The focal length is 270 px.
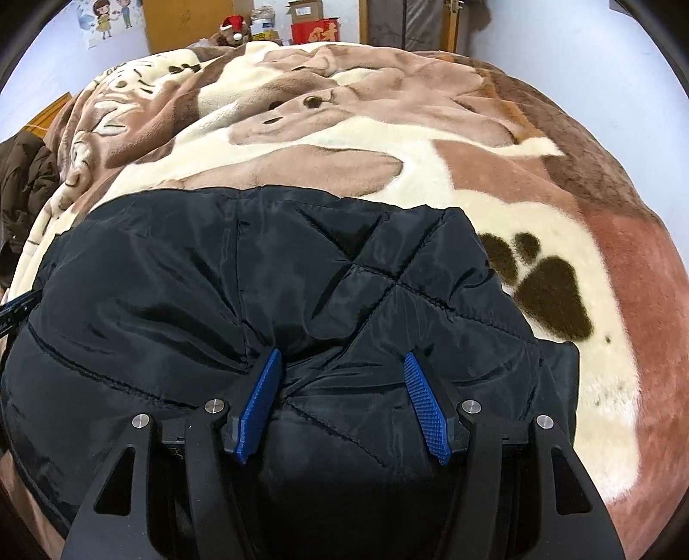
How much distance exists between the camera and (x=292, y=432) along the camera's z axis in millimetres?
93

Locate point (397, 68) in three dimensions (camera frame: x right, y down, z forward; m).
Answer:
(0.111, -0.457, 0.397)

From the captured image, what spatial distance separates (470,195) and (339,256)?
0.158 metres

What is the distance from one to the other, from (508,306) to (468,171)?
0.177 metres

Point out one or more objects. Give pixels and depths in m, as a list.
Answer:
- plush blanket (430, 142): 0.267 m

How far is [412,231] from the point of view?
13.7 centimetres

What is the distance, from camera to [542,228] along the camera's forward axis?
18.5 cm

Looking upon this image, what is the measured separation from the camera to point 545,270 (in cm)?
16.7

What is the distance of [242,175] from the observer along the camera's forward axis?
0.824ft

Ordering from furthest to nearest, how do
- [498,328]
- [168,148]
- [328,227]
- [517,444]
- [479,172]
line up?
[168,148] → [479,172] → [328,227] → [498,328] → [517,444]

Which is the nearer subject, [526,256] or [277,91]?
[526,256]

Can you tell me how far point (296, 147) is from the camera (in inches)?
10.43

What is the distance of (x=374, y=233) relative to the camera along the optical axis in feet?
0.452

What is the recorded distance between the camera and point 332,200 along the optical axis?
14.7 cm

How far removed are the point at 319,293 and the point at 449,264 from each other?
6.8 centimetres

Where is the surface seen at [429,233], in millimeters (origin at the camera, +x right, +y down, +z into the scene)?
(47, -31, 138)

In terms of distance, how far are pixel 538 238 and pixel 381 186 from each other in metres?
0.151

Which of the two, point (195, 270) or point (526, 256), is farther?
point (526, 256)
